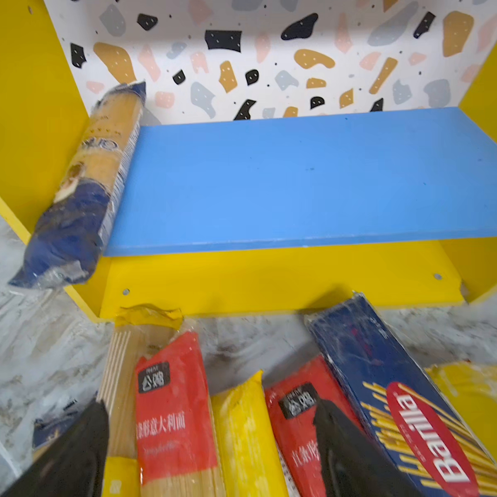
(1) How far must the jaws travel forward to reach the level of the red-ended bag at (x=174, y=408) (inches)?
Solution: Around 4.0 in forward.
(2) What lateral offset separates the red-ended bag at (x=174, y=408) from the gripper's fingertips (inches)?
Solution: Something like 1.3 in left.
